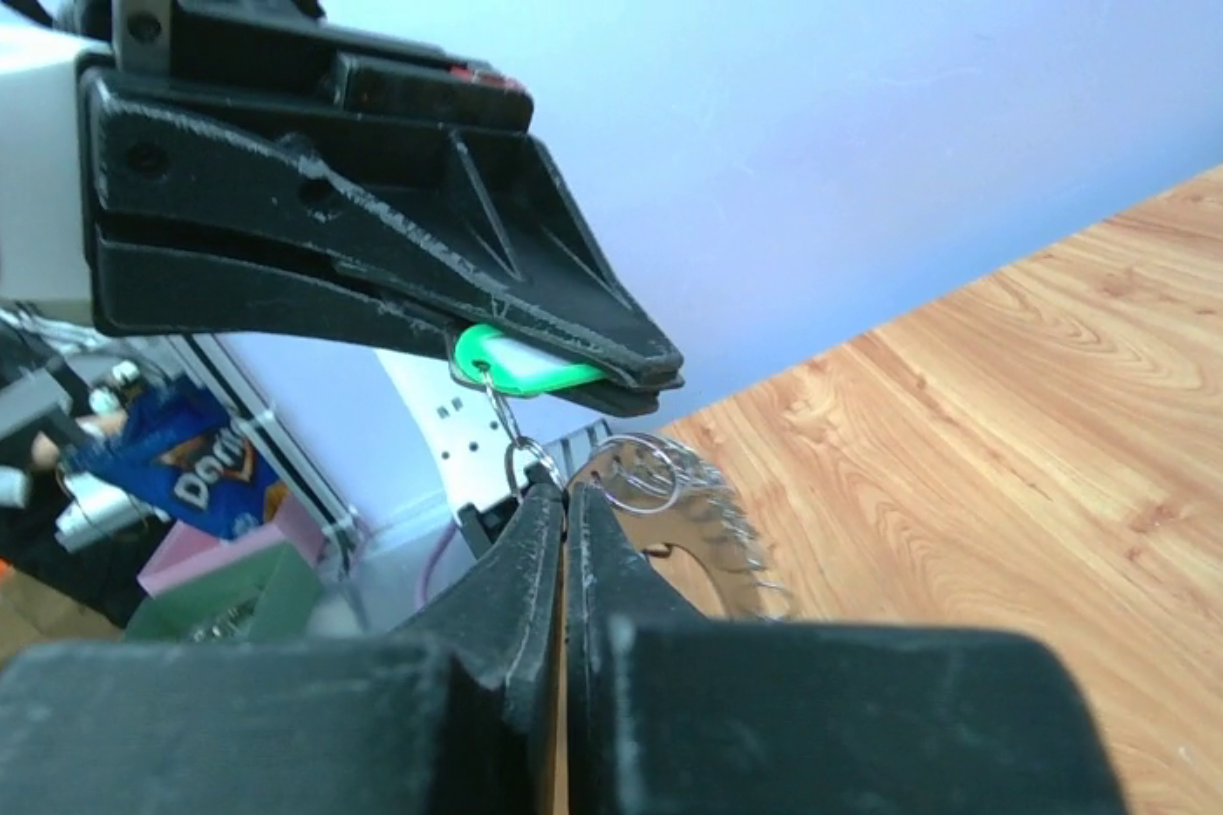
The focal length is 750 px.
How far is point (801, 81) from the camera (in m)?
0.65
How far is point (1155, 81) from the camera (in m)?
0.68
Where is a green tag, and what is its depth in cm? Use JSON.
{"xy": [529, 374], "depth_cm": 15.1}
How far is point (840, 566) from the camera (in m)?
0.49
